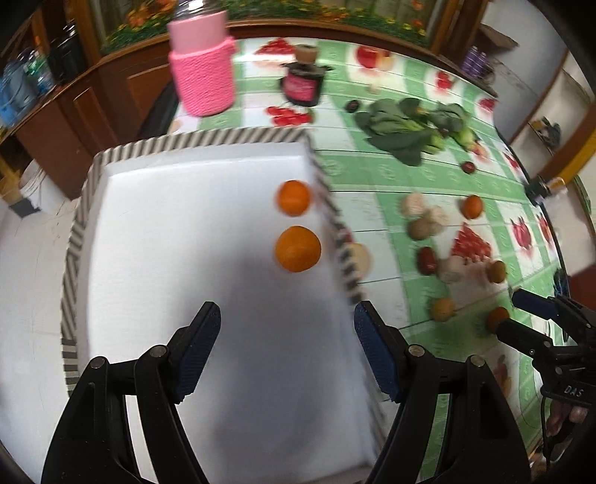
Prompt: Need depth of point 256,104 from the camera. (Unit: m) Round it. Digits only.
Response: 0.28

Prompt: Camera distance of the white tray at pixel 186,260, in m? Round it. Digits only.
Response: 0.17

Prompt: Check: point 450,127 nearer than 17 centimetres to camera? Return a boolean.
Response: false

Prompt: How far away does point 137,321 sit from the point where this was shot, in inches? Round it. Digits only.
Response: 6

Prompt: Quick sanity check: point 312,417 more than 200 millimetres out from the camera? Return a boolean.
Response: false

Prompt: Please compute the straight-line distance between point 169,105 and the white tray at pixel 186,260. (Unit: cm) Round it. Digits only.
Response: 26

